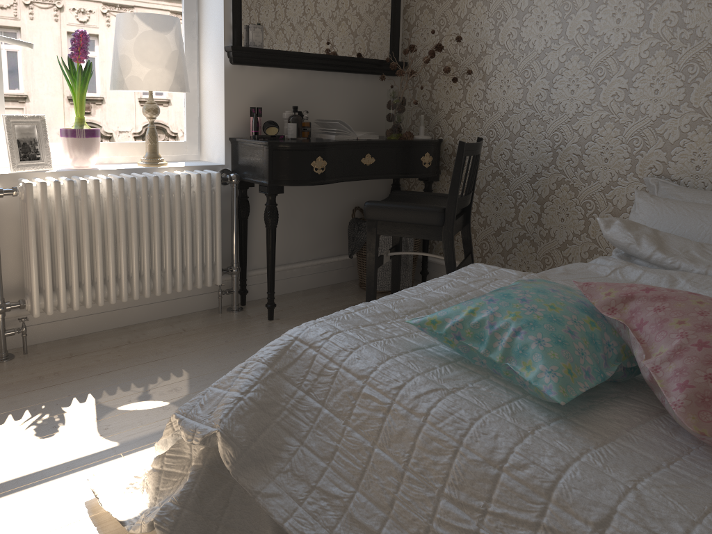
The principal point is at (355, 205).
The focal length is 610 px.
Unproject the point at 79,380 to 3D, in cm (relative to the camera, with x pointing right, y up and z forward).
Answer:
(-98, -62, 217)

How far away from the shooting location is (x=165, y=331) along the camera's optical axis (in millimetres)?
2657

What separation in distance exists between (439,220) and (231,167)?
1074mm

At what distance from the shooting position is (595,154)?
2665 mm

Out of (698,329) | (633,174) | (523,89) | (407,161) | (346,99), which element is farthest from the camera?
(346,99)

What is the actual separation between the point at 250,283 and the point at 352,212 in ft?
2.28

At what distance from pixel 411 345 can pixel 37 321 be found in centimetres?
188

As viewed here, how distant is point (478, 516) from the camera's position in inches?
35.1

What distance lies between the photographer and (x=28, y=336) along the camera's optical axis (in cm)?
246

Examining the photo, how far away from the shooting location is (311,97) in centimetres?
318

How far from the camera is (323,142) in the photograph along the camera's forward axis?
8.98ft

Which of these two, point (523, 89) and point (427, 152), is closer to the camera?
point (523, 89)

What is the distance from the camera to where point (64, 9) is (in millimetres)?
2619

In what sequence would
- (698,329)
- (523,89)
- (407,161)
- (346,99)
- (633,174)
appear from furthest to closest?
(346,99), (407,161), (523,89), (633,174), (698,329)

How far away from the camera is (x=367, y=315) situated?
55.1 inches

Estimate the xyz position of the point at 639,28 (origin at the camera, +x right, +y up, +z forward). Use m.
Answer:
(1.14, 0.71, 2.48)

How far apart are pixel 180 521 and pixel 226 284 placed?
72.8 inches

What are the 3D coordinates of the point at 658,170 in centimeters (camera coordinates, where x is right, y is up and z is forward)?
(121, 14, 246)

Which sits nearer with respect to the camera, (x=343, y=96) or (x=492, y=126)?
(x=492, y=126)

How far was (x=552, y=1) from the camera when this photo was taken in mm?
2766

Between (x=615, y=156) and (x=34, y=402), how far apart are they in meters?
2.38

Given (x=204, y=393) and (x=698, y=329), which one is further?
(x=204, y=393)

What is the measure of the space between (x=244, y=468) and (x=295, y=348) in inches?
10.2
